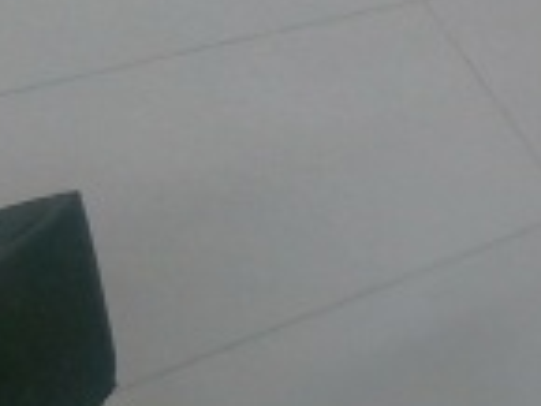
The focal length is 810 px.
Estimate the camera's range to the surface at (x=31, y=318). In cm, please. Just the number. 8.0
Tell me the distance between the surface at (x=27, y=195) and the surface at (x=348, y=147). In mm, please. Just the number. 84
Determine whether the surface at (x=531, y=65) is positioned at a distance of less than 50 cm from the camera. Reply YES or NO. YES.
